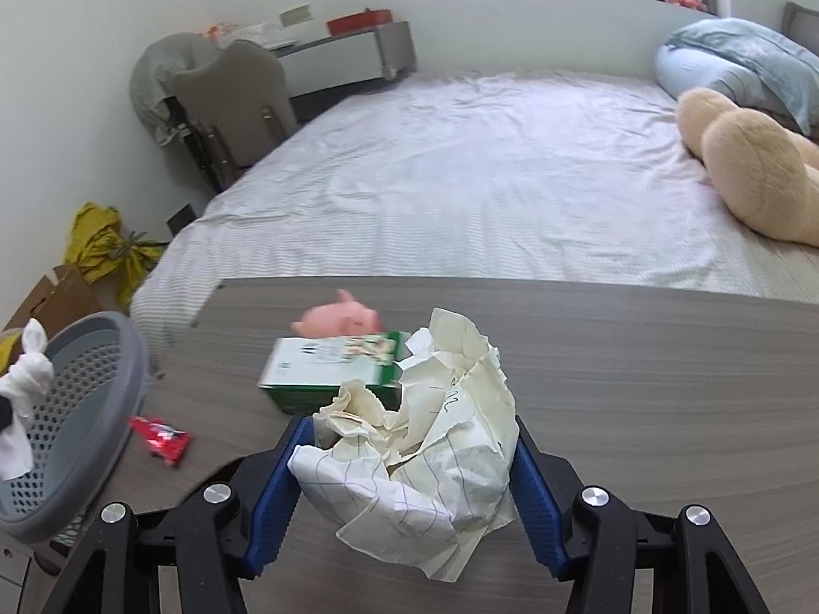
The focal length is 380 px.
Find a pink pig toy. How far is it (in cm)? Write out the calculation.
Location: (343, 318)
Endpoints: (303, 315), (375, 311)
Size in the image = √((375 − 303)² + (315 − 311)²) = 72 px
Real size ≈ 4.5 cm
Depth = focal length × real size / size in the image = 380 × 4.5 / 72 = 23.8 cm
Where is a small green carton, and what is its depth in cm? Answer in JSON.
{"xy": [302, 376], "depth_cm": 19.3}
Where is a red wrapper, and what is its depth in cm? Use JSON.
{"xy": [167, 442], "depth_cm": 19.9}
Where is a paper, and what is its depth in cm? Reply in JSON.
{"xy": [411, 484], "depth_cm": 9.0}
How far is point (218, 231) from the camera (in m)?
0.61
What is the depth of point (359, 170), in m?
0.67
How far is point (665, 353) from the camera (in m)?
0.19
